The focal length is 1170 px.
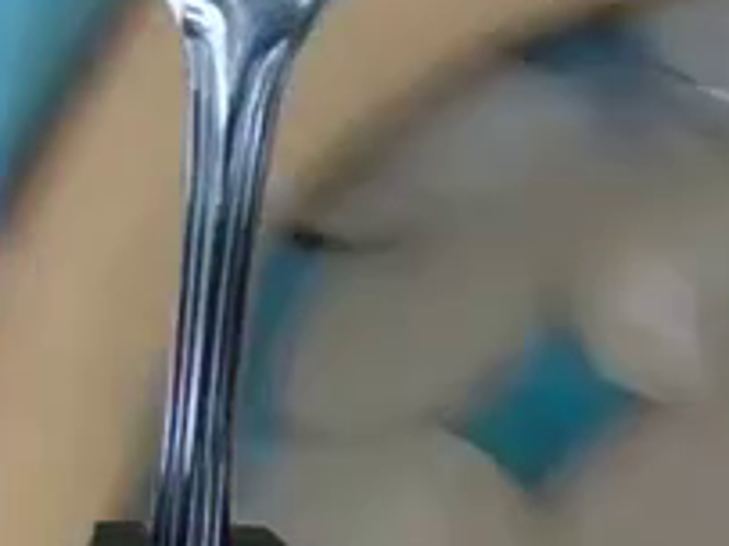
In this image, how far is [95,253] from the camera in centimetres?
23.2

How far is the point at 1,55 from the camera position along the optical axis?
225mm

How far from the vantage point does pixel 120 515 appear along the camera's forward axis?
0.228 meters

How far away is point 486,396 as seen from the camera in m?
0.199

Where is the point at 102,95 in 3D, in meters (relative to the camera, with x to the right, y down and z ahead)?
(-0.053, -0.036, 0.235)

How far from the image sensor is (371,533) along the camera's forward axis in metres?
0.202

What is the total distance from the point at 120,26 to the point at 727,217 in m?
0.118

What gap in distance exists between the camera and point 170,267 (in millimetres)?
226

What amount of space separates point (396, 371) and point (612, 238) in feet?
0.127

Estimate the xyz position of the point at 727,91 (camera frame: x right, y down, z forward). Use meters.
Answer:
(0.049, -0.025, 0.184)

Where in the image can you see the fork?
[217, 41]

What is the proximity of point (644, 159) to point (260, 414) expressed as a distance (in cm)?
7.2

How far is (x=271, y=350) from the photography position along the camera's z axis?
0.201 metres

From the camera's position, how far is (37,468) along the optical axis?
23.4 centimetres
